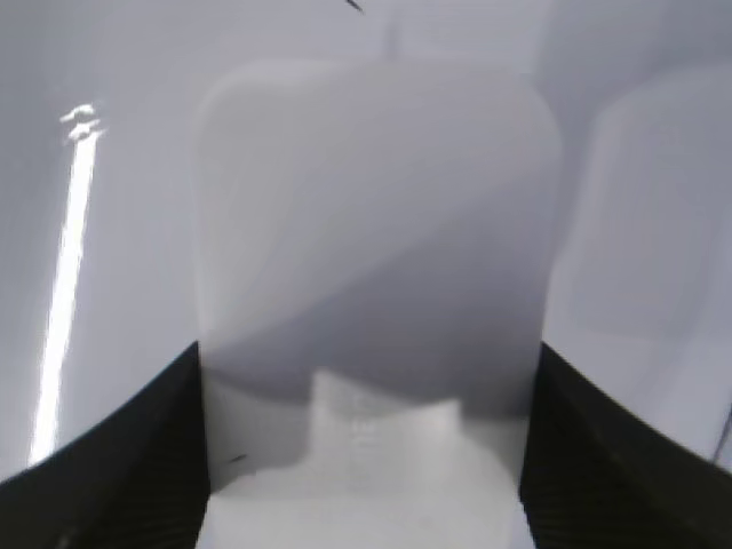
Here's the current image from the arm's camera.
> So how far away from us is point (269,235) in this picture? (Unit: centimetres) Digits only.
9.5
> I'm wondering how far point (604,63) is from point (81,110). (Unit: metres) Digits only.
0.195
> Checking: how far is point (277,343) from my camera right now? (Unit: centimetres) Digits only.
10.0
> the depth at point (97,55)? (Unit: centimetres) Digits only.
21.7
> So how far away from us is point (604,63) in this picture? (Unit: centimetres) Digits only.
19.4
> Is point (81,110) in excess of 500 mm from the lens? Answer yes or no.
no
